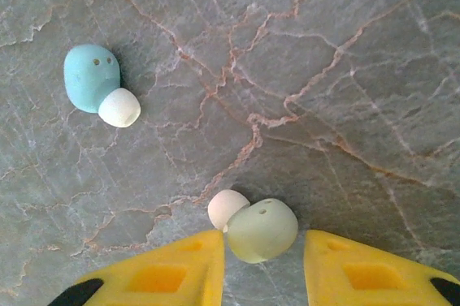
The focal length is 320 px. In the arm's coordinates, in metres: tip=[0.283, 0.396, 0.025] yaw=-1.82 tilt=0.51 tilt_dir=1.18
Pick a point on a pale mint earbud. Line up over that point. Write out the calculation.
Pale mint earbud: at (262, 230)
Going straight down, the gripper lands at: (264, 244)
Offset right in the image ~ 0.002 m
Offset up in the image ~ 0.009 m
Image right, in the arm's axes = (cos(yaw), sin(yaw)) = (cos(-1.82), sin(-1.82)) = (-0.247, -0.969)
Image up, in the arm's axes = (-sin(yaw), cos(yaw)) = (0.969, -0.247)
Move = offset right * image right + offset up * image up = 0.002 * (-0.247, -0.969) + 0.009 * (0.969, -0.247) = (0.008, -0.004) m
New position = tip + move = (0.283, 0.396) + (0.008, -0.004) = (0.291, 0.392) m
Distance to move = sqrt(0.008**2 + (-0.004)**2) = 0.009 m
Lined up to begin with (within 0.02 m)? 0.009 < 0.02, so yes
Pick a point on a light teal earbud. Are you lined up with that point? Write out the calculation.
Light teal earbud: at (89, 77)
Going straight down, the gripper lands at: (264, 244)
Offset right in the image ~ -0.054 m
Offset up in the image ~ 0.045 m
Image right, in the arm's axes = (cos(yaw), sin(yaw)) = (cos(-1.82), sin(-1.82)) = (-0.247, -0.969)
Image up, in the arm's axes = (-sin(yaw), cos(yaw)) = (0.969, -0.247)
Move = offset right * image right + offset up * image up = -0.054 * (-0.247, -0.969) + 0.045 * (0.969, -0.247) = (0.057, 0.041) m
New position = tip + move = (0.283, 0.396) + (0.057, 0.041) = (0.340, 0.437) m
Distance to move = sqrt(0.057**2 + 0.041**2) = 0.070 m
Lined up (within 0.02 m)? 0.070 >= 0.02, so no
